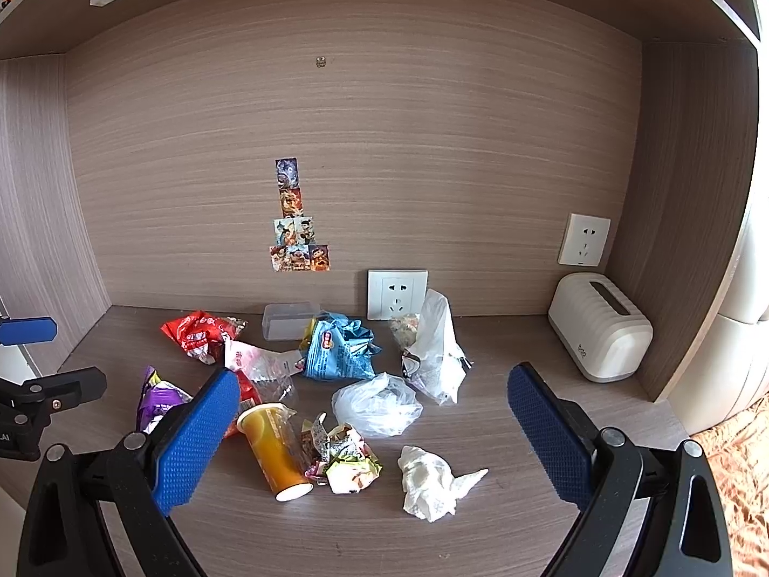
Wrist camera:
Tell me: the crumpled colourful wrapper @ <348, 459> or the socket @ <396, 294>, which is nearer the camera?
The crumpled colourful wrapper.
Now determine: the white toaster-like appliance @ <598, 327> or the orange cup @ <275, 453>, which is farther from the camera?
The white toaster-like appliance.
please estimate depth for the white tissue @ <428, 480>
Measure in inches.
10.0 inches.
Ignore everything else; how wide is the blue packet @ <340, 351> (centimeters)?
7.7 centimeters.
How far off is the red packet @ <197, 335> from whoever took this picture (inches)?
14.9 inches.
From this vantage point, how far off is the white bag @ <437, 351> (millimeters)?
365 millimeters.
